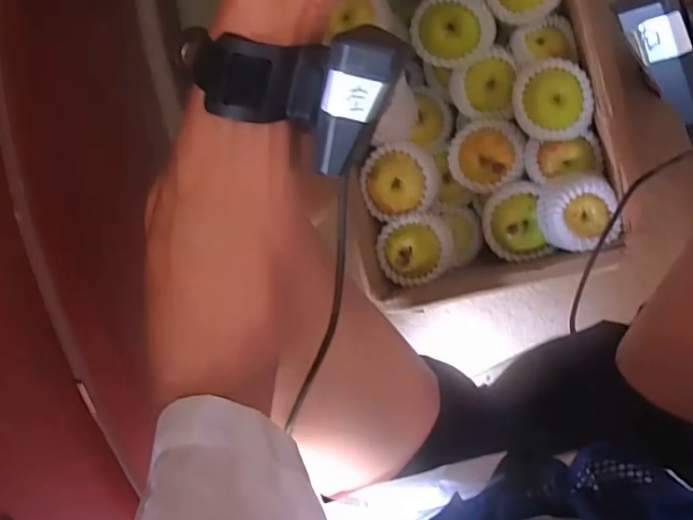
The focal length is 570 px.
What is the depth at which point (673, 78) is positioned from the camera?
21.9 cm

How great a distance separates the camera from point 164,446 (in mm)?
276

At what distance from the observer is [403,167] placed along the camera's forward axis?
582mm

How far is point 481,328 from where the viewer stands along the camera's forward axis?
0.80 m

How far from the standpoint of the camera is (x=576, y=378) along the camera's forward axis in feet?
1.56

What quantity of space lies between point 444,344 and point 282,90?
2.050 ft

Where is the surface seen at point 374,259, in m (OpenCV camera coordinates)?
(0.029, 0.000, 0.597)

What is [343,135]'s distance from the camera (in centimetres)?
26.4

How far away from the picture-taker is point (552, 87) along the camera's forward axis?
1.602 feet

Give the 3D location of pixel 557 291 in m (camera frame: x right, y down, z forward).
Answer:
(0.286, 0.044, 0.742)

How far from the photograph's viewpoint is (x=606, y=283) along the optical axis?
73.0 centimetres

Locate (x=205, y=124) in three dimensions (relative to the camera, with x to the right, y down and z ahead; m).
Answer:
(-0.068, -0.059, 0.254)

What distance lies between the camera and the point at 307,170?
294mm
